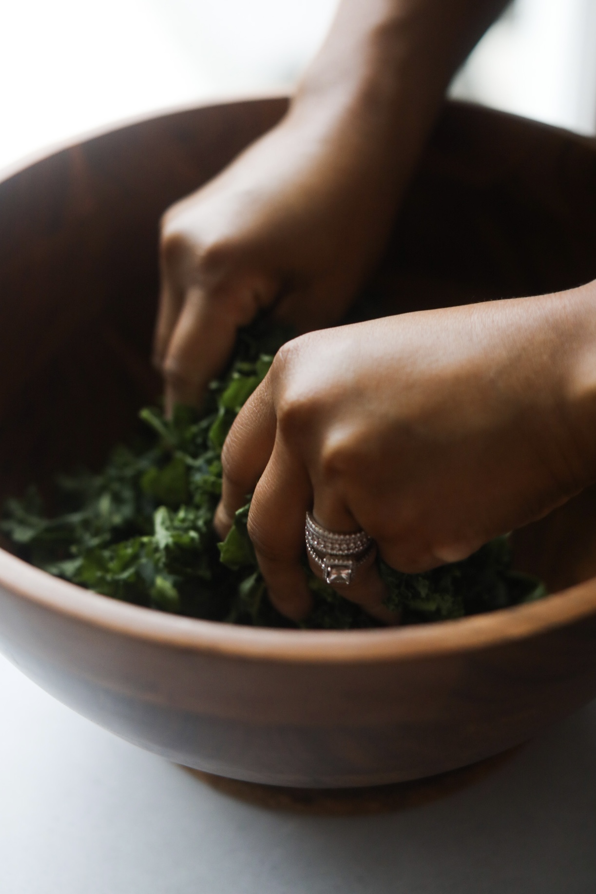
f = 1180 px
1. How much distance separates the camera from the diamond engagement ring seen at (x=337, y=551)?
Approx. 14.3 inches
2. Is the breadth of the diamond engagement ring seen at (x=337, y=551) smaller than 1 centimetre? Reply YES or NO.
NO
